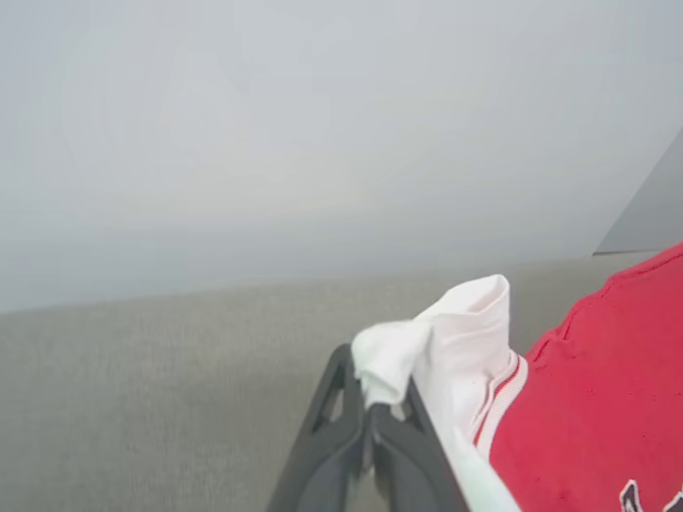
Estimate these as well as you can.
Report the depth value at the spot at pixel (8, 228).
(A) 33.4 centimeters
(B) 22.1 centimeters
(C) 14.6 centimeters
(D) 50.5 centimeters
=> D
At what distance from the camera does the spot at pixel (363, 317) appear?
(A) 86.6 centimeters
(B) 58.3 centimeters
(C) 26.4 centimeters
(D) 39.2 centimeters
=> D
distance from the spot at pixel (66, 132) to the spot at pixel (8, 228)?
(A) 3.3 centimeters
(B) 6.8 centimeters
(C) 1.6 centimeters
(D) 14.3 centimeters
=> D
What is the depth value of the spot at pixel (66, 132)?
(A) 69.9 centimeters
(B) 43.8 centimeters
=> B
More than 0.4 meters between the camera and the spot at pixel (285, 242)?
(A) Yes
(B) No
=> A
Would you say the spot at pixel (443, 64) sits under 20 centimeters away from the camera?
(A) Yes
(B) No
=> B
